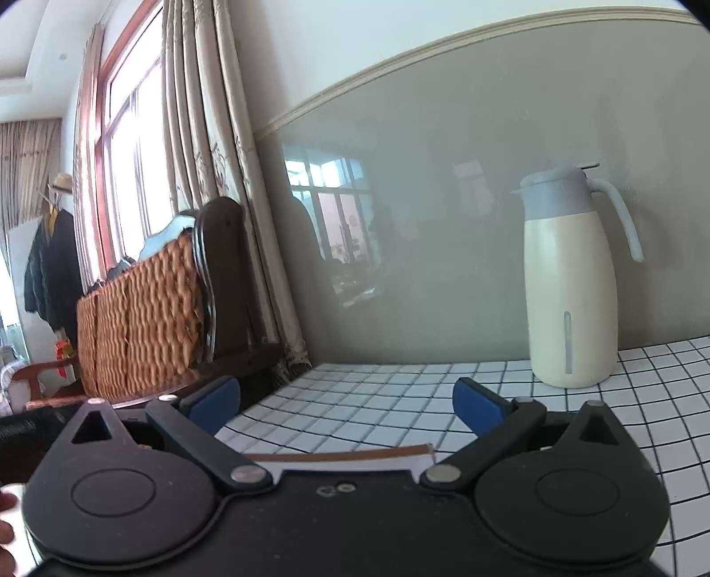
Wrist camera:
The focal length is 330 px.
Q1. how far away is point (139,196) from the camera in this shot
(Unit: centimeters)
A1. 124 centimeters

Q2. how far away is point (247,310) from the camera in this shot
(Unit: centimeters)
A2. 70 centimeters

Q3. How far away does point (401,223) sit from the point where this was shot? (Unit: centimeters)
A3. 57 centimeters

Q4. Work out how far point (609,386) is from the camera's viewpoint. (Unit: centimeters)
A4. 31 centimeters

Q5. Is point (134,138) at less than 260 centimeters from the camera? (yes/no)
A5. Yes

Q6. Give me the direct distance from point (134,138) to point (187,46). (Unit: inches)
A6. 32 inches

